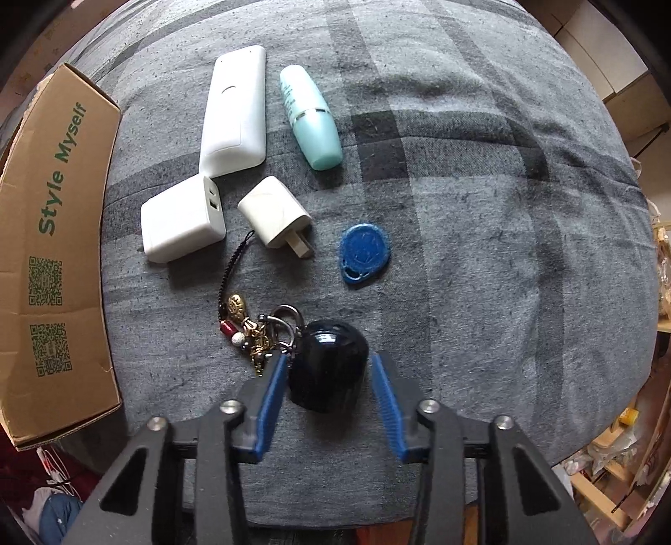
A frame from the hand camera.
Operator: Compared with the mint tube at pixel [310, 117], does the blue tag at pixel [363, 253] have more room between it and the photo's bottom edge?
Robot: No.
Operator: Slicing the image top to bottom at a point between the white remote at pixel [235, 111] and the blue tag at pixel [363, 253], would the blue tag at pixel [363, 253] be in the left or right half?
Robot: Right.
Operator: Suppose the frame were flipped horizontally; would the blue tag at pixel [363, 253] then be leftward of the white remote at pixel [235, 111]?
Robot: Yes.
